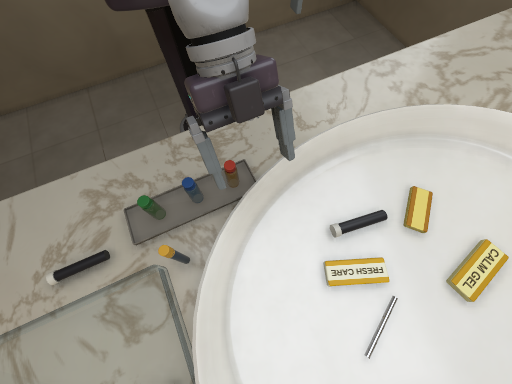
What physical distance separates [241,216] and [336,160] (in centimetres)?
27.9

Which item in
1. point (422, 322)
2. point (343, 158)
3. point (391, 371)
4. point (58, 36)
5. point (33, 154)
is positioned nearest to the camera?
point (391, 371)

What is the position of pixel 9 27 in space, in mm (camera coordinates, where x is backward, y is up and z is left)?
(-1409, 978, 1465)

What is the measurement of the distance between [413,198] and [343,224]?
17.7 centimetres

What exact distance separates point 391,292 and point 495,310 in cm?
19.1

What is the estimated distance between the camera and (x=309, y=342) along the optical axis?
430 millimetres

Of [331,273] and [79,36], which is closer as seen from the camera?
[331,273]

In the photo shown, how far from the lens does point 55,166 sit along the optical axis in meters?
1.619

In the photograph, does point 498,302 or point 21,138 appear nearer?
point 498,302

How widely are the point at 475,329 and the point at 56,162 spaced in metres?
2.188

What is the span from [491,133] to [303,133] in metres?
0.438

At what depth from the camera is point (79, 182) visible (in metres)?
0.571

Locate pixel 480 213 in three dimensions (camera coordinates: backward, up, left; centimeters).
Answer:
(-52.1, -4.7, -49.4)

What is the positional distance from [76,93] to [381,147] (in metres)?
2.254

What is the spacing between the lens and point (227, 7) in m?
0.202

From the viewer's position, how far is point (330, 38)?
2096mm

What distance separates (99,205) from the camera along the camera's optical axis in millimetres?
548

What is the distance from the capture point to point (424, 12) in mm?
1804

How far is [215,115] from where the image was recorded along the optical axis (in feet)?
0.823

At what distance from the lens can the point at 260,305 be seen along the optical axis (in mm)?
455

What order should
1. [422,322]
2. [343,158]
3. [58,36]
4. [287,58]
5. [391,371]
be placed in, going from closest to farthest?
[391,371]
[422,322]
[343,158]
[58,36]
[287,58]

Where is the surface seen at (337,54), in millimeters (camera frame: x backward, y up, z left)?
(-2017, 1169, -693)

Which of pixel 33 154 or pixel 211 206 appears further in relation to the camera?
pixel 33 154
